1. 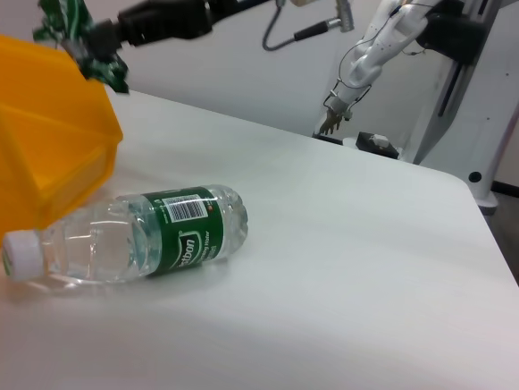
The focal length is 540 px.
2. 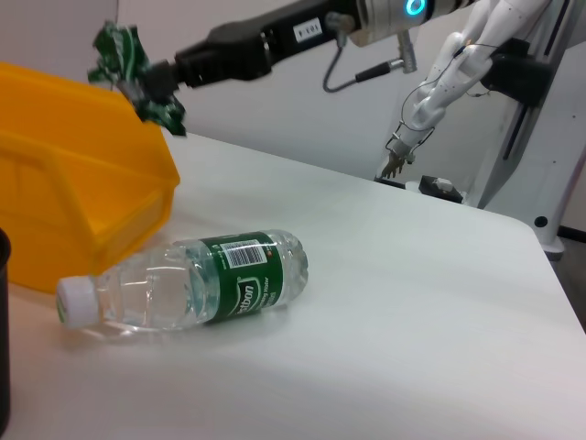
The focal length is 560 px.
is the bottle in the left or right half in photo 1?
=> left
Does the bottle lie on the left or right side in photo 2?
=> left
